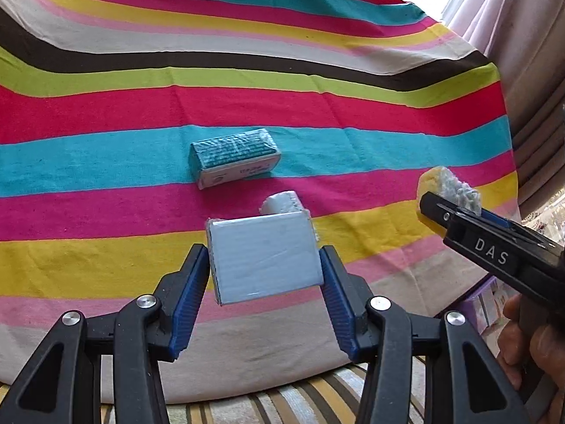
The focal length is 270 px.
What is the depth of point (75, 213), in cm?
17.0
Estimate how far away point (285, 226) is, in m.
0.108
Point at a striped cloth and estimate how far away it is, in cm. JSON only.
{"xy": [81, 66], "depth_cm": 25.9}
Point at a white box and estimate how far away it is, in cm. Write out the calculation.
Position in the image: (265, 255)
Endpoints: (258, 216), (270, 295)
Apparent size = √((270 - 258)² + (295 - 216)²) = 80 px
True size ≈ 3.2 cm
Distance from the camera = focal length · true size / apparent size = 270 · 3.2 / 80 = 10.8 cm
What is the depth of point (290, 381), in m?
0.147
